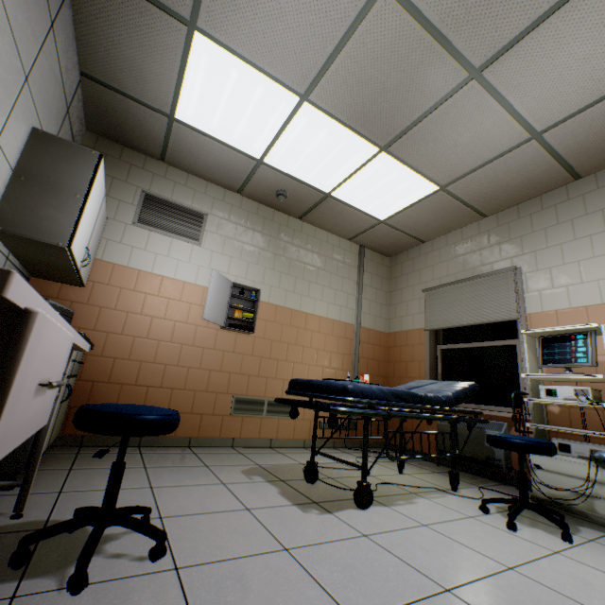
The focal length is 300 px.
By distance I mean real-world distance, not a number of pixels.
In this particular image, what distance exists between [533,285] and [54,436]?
5.00 metres

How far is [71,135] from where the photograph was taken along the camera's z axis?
9.80 ft

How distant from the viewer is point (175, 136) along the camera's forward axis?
3.38m

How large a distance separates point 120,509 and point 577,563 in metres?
2.35

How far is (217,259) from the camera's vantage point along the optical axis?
13.0ft

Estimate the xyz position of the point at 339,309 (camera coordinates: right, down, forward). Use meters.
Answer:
(0.60, 0.11, 4.85)

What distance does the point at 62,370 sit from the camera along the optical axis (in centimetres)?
85

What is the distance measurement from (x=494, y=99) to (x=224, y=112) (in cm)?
247

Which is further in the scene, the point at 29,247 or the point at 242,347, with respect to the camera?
the point at 242,347

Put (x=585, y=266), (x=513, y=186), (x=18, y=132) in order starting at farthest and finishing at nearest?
1. (x=513, y=186)
2. (x=585, y=266)
3. (x=18, y=132)

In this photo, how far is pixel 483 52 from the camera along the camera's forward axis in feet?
7.43

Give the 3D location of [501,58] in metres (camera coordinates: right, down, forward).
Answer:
(1.50, -1.85, 2.29)

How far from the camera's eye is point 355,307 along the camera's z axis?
501 cm

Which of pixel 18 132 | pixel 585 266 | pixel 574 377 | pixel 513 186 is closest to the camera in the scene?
pixel 18 132

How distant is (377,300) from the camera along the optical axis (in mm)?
5332

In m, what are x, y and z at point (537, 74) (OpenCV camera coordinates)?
(1.84, -1.79, 2.37)

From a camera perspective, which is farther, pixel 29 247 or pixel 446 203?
pixel 446 203

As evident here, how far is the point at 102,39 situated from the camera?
246 centimetres

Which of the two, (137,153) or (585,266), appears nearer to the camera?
(585,266)

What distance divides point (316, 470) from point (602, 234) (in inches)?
144

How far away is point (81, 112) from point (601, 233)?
5465 mm

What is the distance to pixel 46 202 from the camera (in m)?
2.08

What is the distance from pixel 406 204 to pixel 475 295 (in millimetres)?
1511
